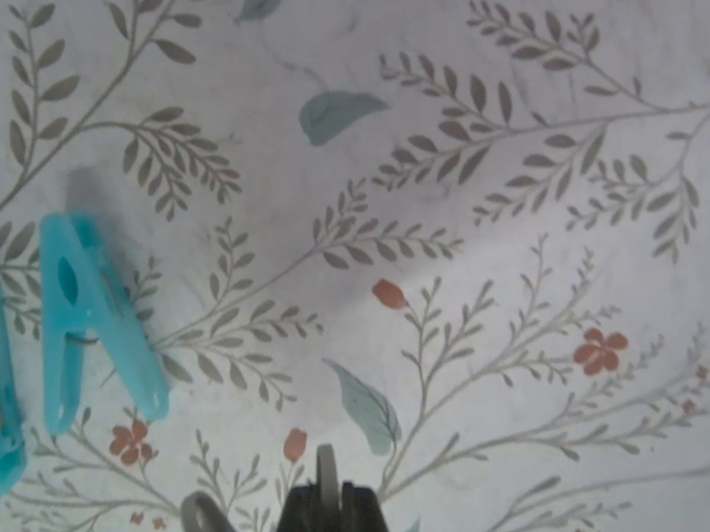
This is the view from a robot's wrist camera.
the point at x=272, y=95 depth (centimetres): 12.2
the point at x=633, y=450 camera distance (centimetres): 15.1
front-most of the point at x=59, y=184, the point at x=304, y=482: point at x=59, y=184
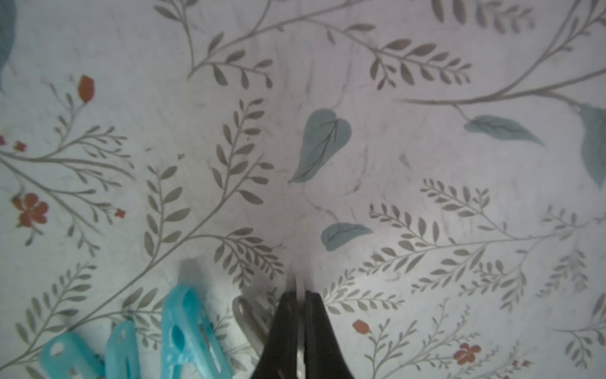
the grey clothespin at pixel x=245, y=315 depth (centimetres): 9.7
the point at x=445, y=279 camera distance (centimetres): 10.7
